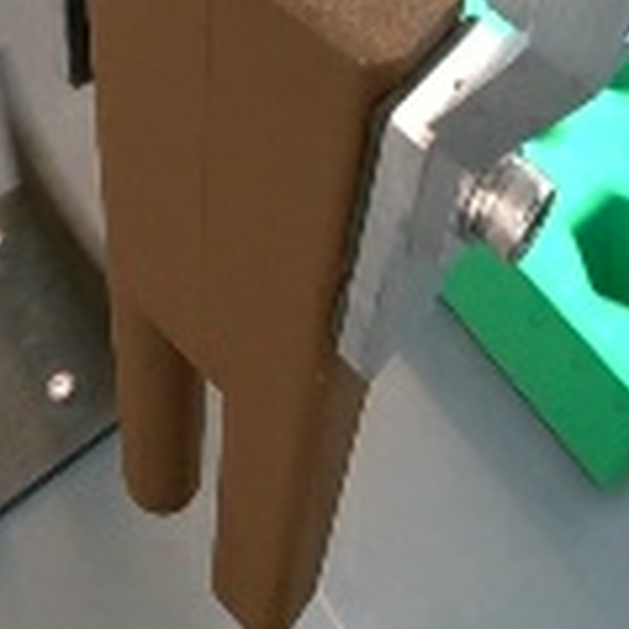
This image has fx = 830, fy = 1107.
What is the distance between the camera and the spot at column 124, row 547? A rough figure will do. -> about 34 centimeters
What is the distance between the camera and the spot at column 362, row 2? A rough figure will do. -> about 12 centimeters
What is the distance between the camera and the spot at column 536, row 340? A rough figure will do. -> about 38 centimeters
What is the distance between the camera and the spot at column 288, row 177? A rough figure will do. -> about 13 centimeters
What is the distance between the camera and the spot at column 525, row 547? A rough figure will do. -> about 37 centimeters
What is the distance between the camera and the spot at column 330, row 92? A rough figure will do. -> about 12 centimeters
